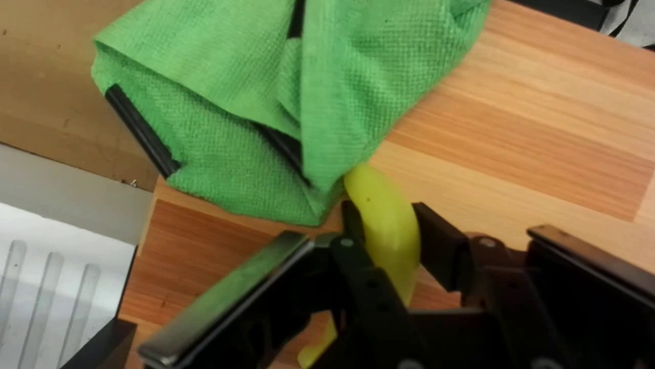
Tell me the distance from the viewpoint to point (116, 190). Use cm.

Around 28.2 centimetres.

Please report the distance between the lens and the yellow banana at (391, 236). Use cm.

Its depth is about 14.9 centimetres.

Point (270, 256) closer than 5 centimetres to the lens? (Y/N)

N.

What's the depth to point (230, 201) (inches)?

6.9 inches from the camera.

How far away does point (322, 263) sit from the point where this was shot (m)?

About 0.124 metres from the camera.

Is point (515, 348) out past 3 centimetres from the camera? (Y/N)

Y.

